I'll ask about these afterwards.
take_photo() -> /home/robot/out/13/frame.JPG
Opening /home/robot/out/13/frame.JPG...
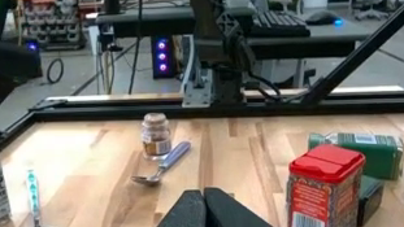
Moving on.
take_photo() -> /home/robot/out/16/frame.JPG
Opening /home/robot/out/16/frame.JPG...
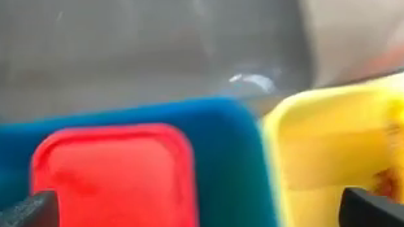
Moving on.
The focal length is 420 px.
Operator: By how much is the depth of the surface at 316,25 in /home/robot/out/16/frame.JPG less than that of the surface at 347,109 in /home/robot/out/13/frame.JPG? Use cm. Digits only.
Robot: 52.1
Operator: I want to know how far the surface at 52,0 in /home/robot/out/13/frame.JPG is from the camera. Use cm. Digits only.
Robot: 470.1
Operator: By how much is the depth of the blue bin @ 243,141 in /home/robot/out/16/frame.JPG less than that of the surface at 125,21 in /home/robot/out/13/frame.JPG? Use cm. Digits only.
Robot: 106.1
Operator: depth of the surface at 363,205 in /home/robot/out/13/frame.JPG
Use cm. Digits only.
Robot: 42.0
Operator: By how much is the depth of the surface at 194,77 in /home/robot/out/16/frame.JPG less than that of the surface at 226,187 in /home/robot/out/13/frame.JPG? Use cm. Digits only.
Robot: 28.6
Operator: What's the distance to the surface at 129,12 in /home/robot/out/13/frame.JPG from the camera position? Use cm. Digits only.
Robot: 125.9
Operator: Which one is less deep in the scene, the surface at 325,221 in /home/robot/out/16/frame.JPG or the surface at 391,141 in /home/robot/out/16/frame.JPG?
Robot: surface at 391,141 in /home/robot/out/16/frame.JPG
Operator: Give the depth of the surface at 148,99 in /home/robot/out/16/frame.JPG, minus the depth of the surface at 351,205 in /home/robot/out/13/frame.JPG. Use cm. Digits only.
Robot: -17.3
